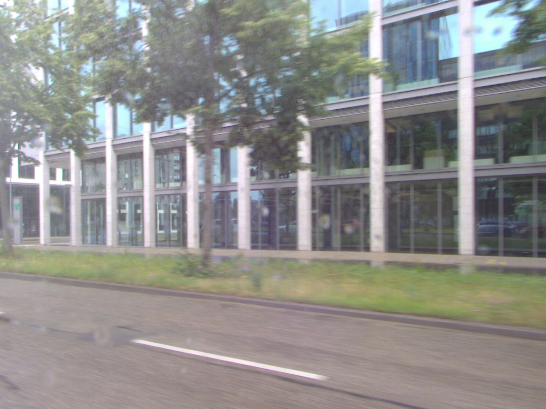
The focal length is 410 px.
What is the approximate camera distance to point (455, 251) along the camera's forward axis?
19.8m

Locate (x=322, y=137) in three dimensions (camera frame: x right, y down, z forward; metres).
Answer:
(2.94, -3.87, 24.81)

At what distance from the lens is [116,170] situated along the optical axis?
28720 mm

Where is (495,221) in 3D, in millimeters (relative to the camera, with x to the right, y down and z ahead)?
(9977, 774, 19084)

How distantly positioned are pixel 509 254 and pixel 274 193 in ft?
42.9

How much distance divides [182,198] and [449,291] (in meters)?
21.5

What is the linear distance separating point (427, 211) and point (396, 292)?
13.3m

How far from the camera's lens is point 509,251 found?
18.8 m

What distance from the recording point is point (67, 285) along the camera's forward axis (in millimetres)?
10020

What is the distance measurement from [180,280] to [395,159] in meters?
16.2

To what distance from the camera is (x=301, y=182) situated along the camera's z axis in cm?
2139

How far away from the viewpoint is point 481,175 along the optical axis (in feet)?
63.1

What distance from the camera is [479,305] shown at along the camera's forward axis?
7.15 metres

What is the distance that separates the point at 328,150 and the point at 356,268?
1277cm

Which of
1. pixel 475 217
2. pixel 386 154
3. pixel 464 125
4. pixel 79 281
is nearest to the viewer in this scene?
pixel 79 281

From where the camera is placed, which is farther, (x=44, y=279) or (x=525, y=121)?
(x=525, y=121)

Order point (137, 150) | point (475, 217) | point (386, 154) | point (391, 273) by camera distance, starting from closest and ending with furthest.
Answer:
point (391, 273) → point (475, 217) → point (386, 154) → point (137, 150)

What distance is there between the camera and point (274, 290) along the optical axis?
8652 mm

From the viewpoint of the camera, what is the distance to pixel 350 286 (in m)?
9.80

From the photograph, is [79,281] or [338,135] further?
[338,135]

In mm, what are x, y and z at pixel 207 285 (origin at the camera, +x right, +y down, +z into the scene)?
(-1498, 1791, 9170)

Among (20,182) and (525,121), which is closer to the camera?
(525,121)

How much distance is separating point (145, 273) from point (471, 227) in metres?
13.7
